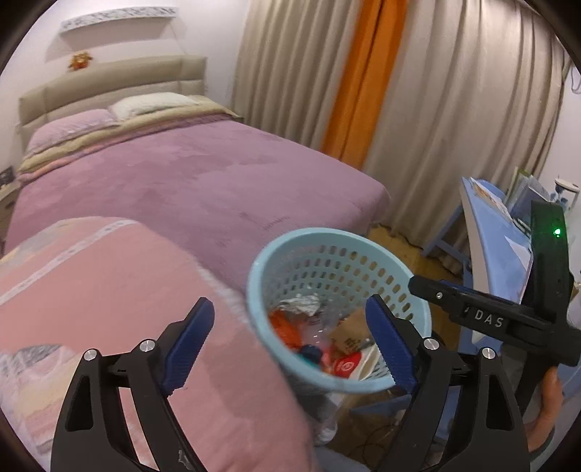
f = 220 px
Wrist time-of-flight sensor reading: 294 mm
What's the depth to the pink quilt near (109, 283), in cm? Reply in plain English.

Judging by eye, the pink quilt near (109, 283) is 18.7 cm from the camera.

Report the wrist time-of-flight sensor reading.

294 mm

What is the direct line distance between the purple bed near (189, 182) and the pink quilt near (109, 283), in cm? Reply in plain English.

The real-world distance between the purple bed near (189, 182) and the pink quilt near (109, 283) is approximately 62.9 cm.

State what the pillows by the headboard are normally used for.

Resting the head while sleeping

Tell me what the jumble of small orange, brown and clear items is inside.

The small items are inside a round, pale green tub.

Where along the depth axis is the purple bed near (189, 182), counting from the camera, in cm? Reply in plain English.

The purple bed near (189, 182) appears at a camera distance of 73.3 cm.

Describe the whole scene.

This is a bedroom with a mauve-covered bed, a pink and white patterned cover in the foreground, and long beige curtains with an orange strip. A round pale green tub holding assorted items sits near the middle, and a blue surface stands on the right. Black gripper parts reach in from the bottom and right edges.

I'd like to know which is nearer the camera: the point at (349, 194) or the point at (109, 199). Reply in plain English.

The nearer to the camera, of the point at (349, 194) and the point at (109, 199), is the point at (109, 199).

